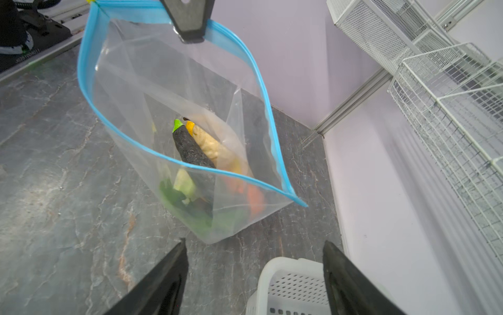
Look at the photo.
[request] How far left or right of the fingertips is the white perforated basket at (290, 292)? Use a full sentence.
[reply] The sideways correction needed to align the end effector with the white perforated basket at (290, 292) is 0.06 metres right.
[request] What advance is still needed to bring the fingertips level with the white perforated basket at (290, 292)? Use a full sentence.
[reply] The white perforated basket at (290, 292) lies ahead of the gripper tips, along the gripper axis, by 0.08 metres.
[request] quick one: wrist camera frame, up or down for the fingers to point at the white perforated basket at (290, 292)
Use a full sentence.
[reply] In this camera frame, the fingers aim at the white perforated basket at (290, 292) once they move down.
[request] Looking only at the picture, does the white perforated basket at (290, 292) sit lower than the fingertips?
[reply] Yes.
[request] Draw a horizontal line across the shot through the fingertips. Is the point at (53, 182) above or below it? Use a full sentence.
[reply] The point at (53, 182) appears above the fingertips in the shot.
